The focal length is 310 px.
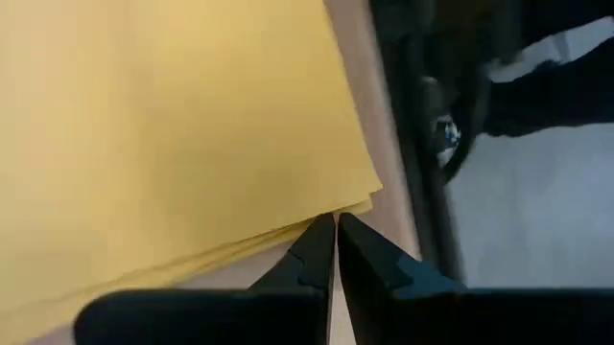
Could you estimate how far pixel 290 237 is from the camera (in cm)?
11.0

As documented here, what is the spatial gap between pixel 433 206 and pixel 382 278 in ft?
0.25

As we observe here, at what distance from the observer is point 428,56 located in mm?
117

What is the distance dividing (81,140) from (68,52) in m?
0.03

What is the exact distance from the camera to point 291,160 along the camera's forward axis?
0.11m

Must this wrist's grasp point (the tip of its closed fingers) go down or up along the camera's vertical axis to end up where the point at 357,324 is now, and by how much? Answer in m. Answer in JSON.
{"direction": "down", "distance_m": 0.019}

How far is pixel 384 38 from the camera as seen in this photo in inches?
4.48

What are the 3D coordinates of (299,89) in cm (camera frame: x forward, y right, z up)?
(10.7, -0.3, 3.0)

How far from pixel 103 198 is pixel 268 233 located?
0.167 feet

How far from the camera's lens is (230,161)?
0.10 metres

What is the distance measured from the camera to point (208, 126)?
9.9 centimetres

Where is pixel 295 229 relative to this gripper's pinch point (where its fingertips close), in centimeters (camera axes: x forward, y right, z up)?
(0.1, -1.5, 0.0)

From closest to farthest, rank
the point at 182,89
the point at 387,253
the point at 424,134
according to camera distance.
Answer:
the point at 387,253 < the point at 182,89 < the point at 424,134

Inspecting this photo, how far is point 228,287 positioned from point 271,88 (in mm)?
69

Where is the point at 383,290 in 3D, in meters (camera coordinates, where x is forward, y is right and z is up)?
(0.060, 0.014, -0.022)

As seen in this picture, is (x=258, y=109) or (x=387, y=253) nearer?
(x=387, y=253)

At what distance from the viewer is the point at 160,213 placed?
0.10 metres

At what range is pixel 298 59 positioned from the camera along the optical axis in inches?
4.21

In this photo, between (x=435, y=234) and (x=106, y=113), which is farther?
(x=435, y=234)

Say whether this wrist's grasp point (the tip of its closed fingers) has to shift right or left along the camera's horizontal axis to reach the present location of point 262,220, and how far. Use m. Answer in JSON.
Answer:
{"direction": "left", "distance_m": 0.026}

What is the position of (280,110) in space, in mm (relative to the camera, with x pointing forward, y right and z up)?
(106, -10, 22)

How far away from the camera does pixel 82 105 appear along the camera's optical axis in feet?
0.29

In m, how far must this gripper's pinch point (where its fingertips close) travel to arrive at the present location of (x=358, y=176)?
0.02

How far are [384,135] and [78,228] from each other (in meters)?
0.10

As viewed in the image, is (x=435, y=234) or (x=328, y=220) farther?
(x=435, y=234)

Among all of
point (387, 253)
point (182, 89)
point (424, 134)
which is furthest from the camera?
point (424, 134)

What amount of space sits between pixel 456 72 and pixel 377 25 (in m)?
0.04
